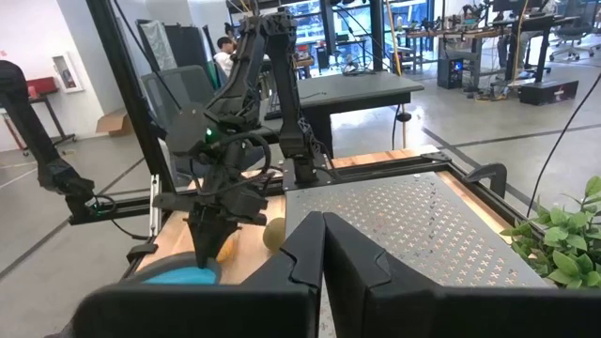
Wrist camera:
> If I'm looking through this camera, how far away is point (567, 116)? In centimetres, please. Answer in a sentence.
The depth of point (567, 116) is 317.3 centimetres.
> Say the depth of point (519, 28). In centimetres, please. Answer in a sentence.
Seen from the camera, point (519, 28) lies at a depth of 359.8 centimetres.
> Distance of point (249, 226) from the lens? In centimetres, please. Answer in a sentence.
The distance between the lens and point (249, 226) is 66.3 centimetres.
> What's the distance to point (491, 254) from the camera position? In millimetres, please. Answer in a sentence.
Relative to the camera, point (491, 254) sits at a depth of 294 millimetres.
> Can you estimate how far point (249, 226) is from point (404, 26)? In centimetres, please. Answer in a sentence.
The real-world distance between point (404, 26) and point (249, 226) is approximately 537.3 centimetres.
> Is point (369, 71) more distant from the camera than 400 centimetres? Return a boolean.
false
